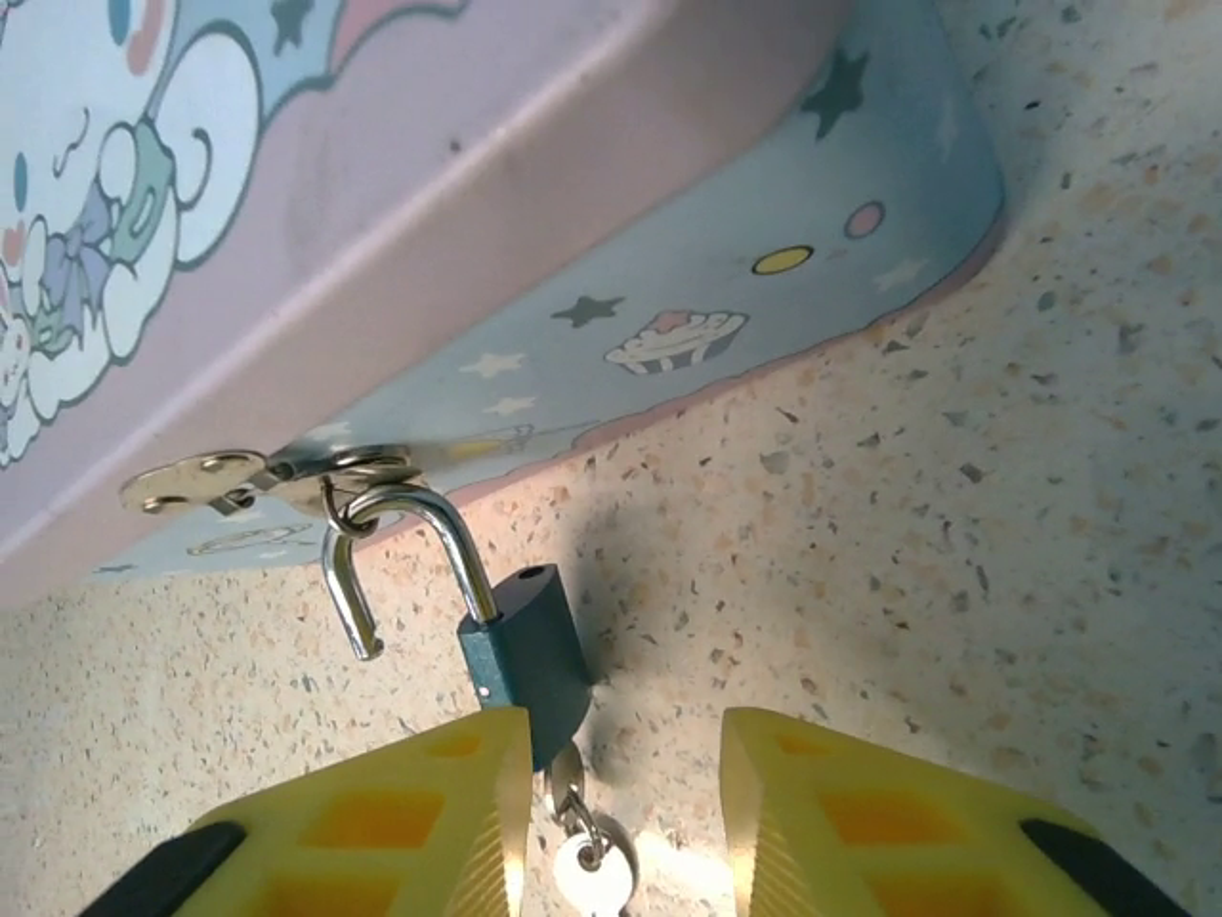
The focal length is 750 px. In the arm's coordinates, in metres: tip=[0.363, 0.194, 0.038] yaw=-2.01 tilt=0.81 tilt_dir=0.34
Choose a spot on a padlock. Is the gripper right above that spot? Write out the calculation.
Padlock: at (531, 652)
Going straight down, the gripper lands at: (731, 702)
Offset right in the image ≈ -0.023 m
Offset up in the image ≈ 0.008 m
Image right, in the arm's axes = (cos(yaw), sin(yaw)) = (cos(-2.01), sin(-2.01)) = (-0.425, -0.905)
Image up, in the arm's axes = (-sin(yaw), cos(yaw)) = (0.905, -0.425)
Move = offset right × image right + offset up × image up = -0.023 × (-0.425, -0.905) + 0.008 × (0.905, -0.425) = (0.017, 0.017) m
New position = tip + move = (0.363, 0.194) + (0.017, 0.017) = (0.380, 0.211) m
Distance to move = √(0.017² + 0.017²) = 0.024 m
Lined up (within 0.02 m)? 0.024 ≥ 0.02, so no
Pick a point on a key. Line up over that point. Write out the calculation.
Key: at (592, 870)
Going straight down, the gripper lands at: (731, 702)
Offset right in the image ≈ -0.029 m
Offset up in the image ≈ -0.032 m
Image right, in the arm's axes = (cos(yaw), sin(yaw)) = (cos(-2.01), sin(-2.01)) = (-0.425, -0.905)
Image up, in the arm's axes = (-sin(yaw), cos(yaw)) = (0.905, -0.425)
Move = offset right × image right + offset up × image up = -0.029 × (-0.425, -0.905) + (-0.032) × (0.905, -0.425) = (-0.017, 0.040) m
New position = tip + move = (0.363, 0.194) + (-0.017, 0.040) = (0.346, 0.234) m
Distance to move = √((-0.017)² + 0.040²) = 0.043 m
Already lined up (within 0.02 m)? 0.043 ≥ 0.02, so no
